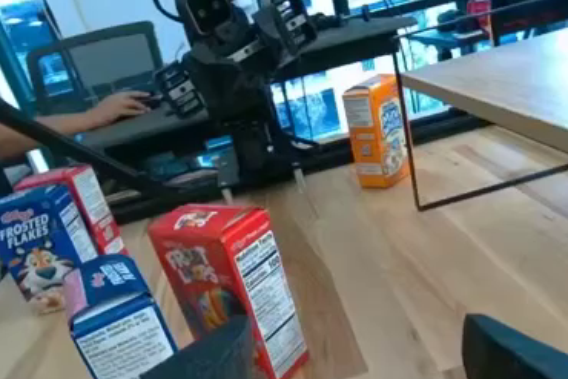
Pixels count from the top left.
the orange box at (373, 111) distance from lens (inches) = 22.9
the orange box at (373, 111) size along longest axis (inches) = 5.0
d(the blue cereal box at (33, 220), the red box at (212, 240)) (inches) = 11.5
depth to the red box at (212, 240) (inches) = 11.4
